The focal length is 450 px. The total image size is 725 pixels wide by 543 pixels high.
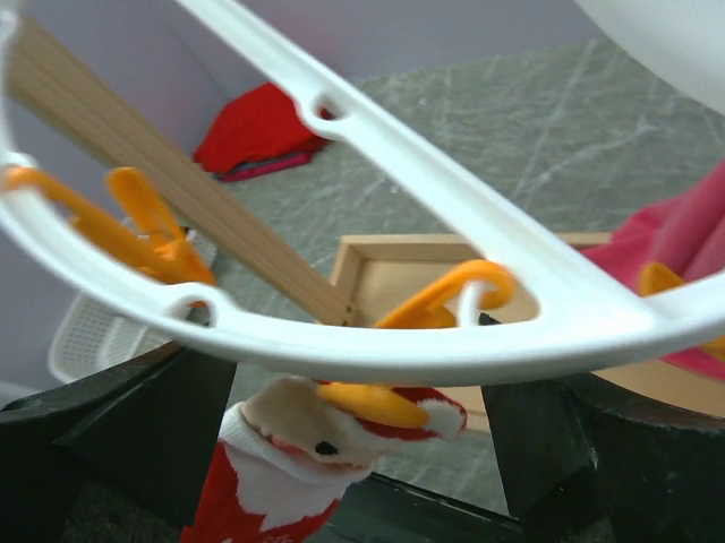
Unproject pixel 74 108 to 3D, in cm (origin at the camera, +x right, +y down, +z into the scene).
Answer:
(-20.5, -11.2, 30.4)

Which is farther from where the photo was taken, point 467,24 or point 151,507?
point 467,24

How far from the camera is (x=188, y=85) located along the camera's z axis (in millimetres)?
1019

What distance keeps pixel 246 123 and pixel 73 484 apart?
0.960 metres

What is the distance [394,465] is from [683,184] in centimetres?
48.7

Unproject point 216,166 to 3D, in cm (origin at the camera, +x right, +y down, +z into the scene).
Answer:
(-32.2, -21.4, 92.9)

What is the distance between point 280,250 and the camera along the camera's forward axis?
49.5cm

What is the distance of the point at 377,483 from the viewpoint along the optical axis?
52.5 cm

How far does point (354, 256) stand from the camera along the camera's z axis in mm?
658

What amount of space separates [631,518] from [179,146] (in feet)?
3.616

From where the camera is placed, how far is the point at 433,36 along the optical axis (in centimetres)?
79.8

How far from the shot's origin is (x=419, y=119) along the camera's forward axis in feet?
2.584

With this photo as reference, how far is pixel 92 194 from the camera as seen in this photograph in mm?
853

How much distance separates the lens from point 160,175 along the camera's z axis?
36.4cm

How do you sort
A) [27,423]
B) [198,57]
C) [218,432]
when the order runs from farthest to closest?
[198,57] > [218,432] > [27,423]

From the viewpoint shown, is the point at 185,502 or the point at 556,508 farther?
the point at 185,502

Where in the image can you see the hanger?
(453, 328)

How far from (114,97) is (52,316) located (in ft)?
2.148
